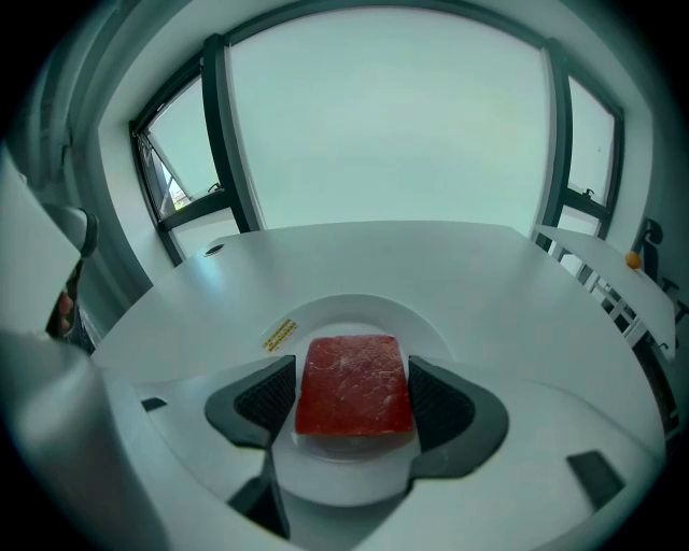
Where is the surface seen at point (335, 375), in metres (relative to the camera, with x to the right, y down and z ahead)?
(-0.005, 0.051, 0.074)

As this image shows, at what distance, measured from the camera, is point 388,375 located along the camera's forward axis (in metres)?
0.07

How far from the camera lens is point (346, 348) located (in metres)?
0.09

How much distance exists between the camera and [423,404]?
0.06 m

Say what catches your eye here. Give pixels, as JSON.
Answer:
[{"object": "yellow sticker", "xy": [281, 334]}, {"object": "small white plate", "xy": [350, 311]}]

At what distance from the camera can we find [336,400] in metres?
0.06

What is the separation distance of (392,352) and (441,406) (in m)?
0.04

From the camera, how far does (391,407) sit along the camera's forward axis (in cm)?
6.1

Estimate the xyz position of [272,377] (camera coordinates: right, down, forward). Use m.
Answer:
(-0.033, 0.047, 0.062)

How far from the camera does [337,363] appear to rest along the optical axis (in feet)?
0.26

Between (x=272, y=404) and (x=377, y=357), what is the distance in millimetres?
57

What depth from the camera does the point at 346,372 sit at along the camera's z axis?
0.245ft

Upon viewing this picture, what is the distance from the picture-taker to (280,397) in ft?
0.22
